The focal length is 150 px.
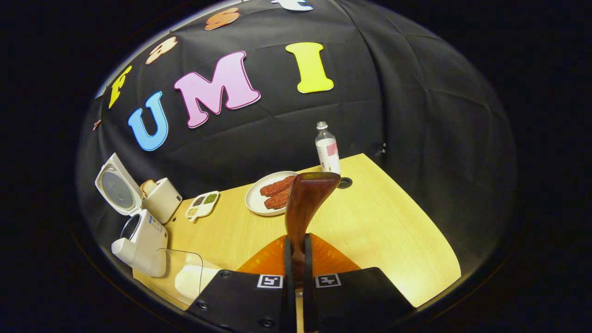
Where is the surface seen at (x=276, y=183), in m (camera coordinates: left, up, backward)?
(0.062, -0.052, -0.473)

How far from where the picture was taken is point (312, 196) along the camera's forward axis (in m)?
0.098

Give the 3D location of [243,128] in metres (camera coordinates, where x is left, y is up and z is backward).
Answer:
(0.210, 0.188, -0.552)

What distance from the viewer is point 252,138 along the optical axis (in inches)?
22.78

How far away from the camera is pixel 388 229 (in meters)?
0.231

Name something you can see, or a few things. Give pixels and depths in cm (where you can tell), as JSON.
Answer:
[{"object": "toaster", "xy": [162, 200]}, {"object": "table", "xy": [384, 231], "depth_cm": 23.2}, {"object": "wooden spoon", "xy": [305, 203], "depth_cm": 10.0}]

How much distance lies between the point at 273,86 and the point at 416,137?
2.142ft

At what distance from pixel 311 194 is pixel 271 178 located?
420 millimetres

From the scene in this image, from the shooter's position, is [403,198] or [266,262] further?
[403,198]

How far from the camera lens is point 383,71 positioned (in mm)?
445

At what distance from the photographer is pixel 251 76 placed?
1.473 feet

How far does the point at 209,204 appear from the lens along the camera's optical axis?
1.564ft

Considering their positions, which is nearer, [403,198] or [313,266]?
[313,266]

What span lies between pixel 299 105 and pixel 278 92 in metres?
0.103

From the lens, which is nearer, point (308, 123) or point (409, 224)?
point (409, 224)

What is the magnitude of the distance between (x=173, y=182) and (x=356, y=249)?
888 millimetres

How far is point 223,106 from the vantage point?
49.3 cm

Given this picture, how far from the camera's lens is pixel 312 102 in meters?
0.535
